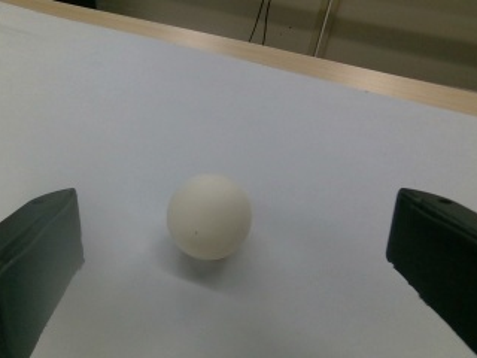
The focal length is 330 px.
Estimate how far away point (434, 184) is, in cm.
20.7
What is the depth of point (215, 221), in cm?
14.0
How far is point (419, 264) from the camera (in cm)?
7.8
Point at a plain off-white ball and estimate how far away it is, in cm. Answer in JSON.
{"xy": [209, 214], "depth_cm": 14.0}
